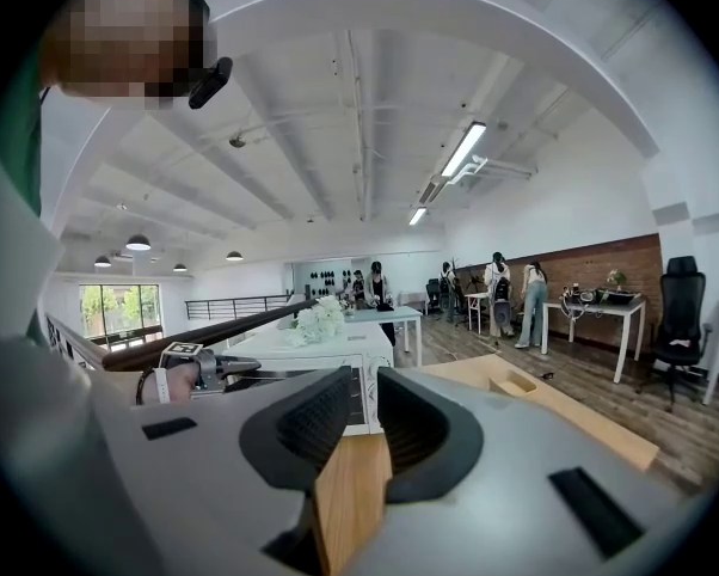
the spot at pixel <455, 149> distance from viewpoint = 204 centimetres
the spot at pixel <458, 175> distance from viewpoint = 254 centimetres
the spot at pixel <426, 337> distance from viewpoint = 376 centimetres
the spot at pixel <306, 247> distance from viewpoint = 586 centimetres
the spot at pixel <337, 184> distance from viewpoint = 416 centimetres
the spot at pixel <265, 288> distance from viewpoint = 574 centimetres
